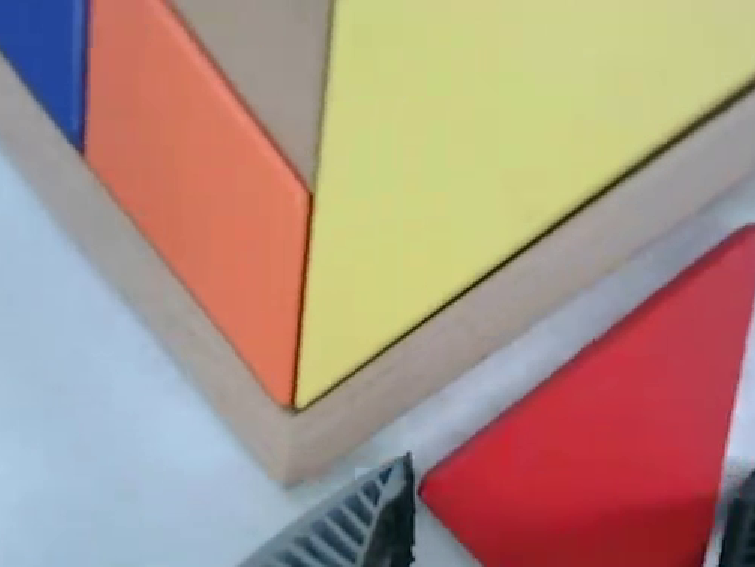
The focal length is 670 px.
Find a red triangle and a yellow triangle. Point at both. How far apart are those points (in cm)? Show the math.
Red triangle: at (581, 495), depth ≈ 11.8 cm
Yellow triangle: at (478, 116), depth ≈ 10.7 cm
Offset in the image plane ≈ 6.4 cm
Depth offset = 11.8 - 10.7 = 1.1 cm
Distance = √(offset in the image plane² + depth offset²) = √(6.4² + 1.1²) = 6.5 cm
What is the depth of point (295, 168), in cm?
11.1
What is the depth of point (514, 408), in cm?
11.7
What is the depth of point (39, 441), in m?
0.13
